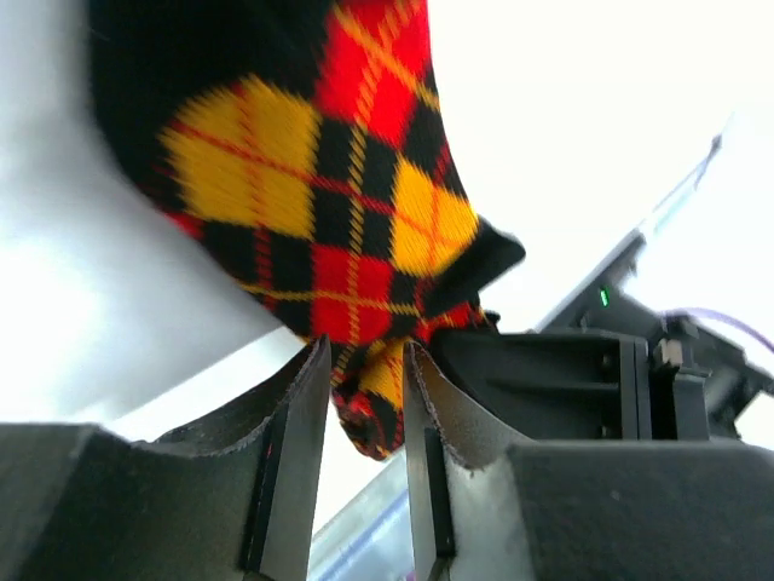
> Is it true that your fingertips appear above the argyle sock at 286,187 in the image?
no
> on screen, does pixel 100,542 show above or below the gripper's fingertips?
below
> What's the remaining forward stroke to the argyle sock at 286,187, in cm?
1.4
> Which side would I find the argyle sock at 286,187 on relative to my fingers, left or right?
left
